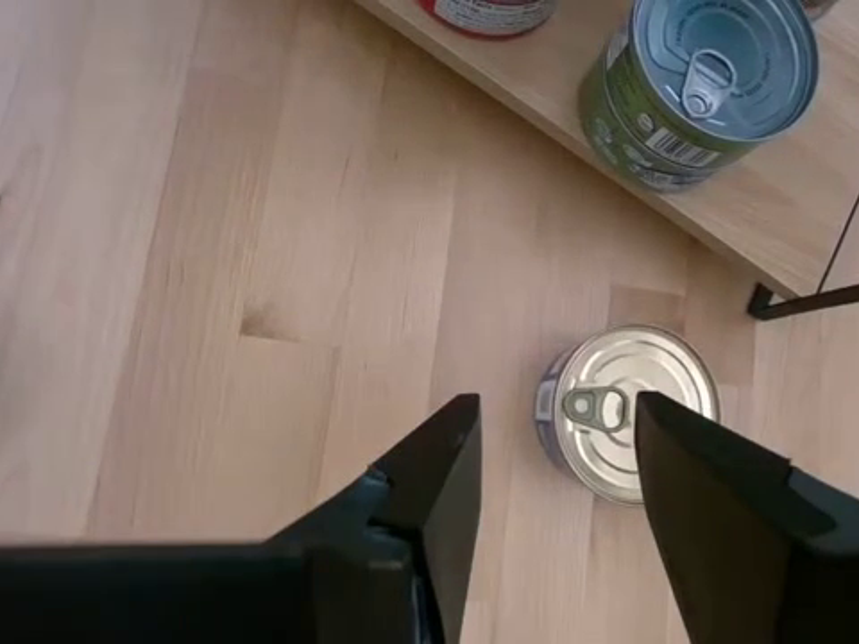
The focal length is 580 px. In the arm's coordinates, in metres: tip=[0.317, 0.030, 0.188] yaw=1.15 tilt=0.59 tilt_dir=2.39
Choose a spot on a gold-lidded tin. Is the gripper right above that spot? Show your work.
Gold-lidded tin: pixel (630, 360)
Where the gripper would land: (436, 431)
Gap right in the picture ≈ 0.088 m
Gap up in the picture ≈ 0.034 m
Picture right, in the arm's axes = (cos(yaw), sin(yaw)) = (cos(1.15), sin(1.15)) = (0.408, 0.913)
Picture up, in the arm's axes = (-sin(yaw), cos(yaw)) = (-0.913, 0.408)
Move = gap right · picture right + gap up · picture up = 0.088 · (0.408, 0.913) + 0.034 · (-0.913, 0.408) = (0.005, 0.094) m
Goal = tip + move = (0.317, 0.030) + (0.005, 0.094) = (0.322, 0.124) m
Length of the move = √(0.005² + 0.094²) = 0.094 m
Lined up (within 0.02 m)? 0.094 ≥ 0.02, so no
